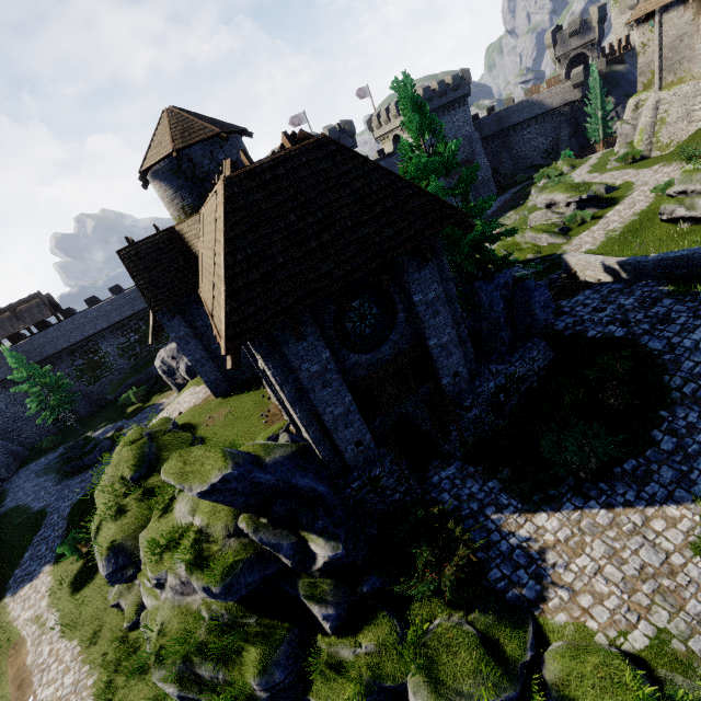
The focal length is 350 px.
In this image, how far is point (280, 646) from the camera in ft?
28.7

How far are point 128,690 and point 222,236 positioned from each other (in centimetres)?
1604

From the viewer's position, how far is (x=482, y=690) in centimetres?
714

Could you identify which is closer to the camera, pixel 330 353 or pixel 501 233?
pixel 330 353

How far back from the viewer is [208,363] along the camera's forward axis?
19.5 meters

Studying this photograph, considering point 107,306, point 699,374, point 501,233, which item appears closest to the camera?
point 699,374

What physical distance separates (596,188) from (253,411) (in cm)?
3006

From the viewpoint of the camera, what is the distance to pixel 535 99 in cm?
5059

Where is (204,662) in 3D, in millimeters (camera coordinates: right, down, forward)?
(-3856, 8217, 9242)

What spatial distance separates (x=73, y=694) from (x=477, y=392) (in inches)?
731

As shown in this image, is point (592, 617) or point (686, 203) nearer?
point (592, 617)

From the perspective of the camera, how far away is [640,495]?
9289mm

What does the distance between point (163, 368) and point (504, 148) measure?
58.9 meters

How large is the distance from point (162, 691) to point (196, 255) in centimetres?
1769

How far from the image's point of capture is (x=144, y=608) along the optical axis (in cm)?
1471

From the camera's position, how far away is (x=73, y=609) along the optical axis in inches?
653

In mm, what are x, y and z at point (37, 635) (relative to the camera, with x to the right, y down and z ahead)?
(-14568, 13292, 16328)

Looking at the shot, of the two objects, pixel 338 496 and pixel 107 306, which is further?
pixel 107 306

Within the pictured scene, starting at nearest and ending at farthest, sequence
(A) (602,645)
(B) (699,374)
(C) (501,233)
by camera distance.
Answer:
1. (A) (602,645)
2. (B) (699,374)
3. (C) (501,233)

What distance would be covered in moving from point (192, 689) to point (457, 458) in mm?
9802

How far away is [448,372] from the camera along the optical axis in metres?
11.0

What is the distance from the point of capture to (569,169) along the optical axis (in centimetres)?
4075

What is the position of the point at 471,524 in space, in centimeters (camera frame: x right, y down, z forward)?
(349, 501, 1012)
